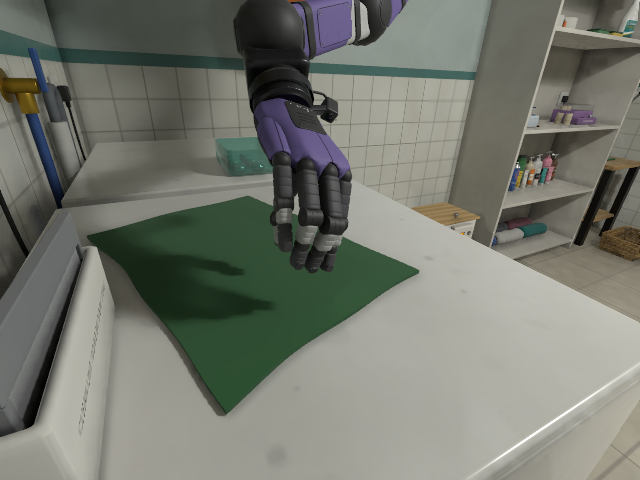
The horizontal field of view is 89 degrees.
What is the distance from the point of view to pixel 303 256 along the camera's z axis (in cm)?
27.2

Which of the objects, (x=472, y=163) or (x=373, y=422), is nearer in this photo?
(x=373, y=422)

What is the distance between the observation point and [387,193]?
1.86m

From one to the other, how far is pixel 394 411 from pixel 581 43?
2442 millimetres

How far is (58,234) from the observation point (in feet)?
0.74

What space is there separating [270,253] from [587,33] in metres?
1.99

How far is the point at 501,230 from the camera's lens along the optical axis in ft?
7.66

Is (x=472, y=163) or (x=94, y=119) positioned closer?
(x=94, y=119)

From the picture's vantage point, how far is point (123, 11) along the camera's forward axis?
105.0cm

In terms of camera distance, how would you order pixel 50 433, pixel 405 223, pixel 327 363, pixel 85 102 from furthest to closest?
1. pixel 85 102
2. pixel 405 223
3. pixel 327 363
4. pixel 50 433

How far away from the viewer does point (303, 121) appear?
292 millimetres

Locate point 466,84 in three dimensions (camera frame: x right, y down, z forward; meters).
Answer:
(0.809, -0.859, 1.794)

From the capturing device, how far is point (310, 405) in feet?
0.75

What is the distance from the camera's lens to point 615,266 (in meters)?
2.17

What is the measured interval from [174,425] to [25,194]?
0.58 meters

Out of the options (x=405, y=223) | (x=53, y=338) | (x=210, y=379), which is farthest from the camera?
(x=405, y=223)

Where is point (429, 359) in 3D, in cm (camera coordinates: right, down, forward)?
(9.1, 10.0, 27.1)

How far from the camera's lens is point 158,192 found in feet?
2.11

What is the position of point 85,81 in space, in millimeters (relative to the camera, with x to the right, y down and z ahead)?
(-778, -526, 1079)

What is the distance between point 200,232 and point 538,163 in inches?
95.12

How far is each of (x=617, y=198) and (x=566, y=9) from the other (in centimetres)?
143.1

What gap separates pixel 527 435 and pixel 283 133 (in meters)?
0.28

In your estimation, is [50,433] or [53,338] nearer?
[50,433]
